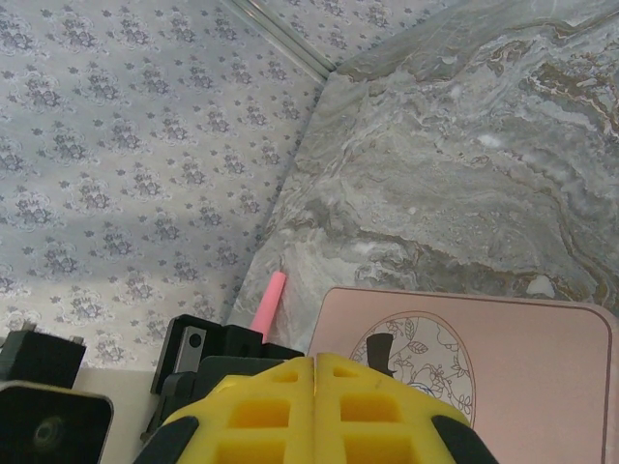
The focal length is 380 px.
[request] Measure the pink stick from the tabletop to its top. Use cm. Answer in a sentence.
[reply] The pink stick rises 3.2 cm from the tabletop.
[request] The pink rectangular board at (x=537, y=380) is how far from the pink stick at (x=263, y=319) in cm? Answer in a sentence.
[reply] As the crow flies, the pink stick at (x=263, y=319) to the pink rectangular board at (x=537, y=380) is 40.6 cm.
